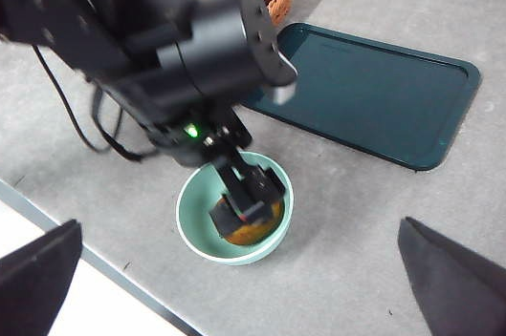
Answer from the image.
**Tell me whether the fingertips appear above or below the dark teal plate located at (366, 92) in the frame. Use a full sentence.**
In the frame, the fingertips are below the dark teal plate located at (366, 92).

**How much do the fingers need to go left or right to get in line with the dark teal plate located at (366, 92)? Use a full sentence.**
For the fingers to line up with the dark teal plate, the hand should shift 157 millimetres right.

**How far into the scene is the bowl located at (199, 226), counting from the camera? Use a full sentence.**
The z-distance from the camera to the bowl is 450 millimetres.

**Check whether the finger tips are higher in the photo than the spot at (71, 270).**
Yes.

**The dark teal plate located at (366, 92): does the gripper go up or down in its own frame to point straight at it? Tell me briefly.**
Move down.

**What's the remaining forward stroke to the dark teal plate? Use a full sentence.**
Projected onto the approach axis, the distance from the fingertips to the dark teal plate comes to 411 millimetres.

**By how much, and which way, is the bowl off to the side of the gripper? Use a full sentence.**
Compared with the fingertips, the bowl sits off to the side by 43 millimetres left.

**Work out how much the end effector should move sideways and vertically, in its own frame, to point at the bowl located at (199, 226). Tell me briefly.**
The gripper should go 43 millimetres left and 187 millimetres down.

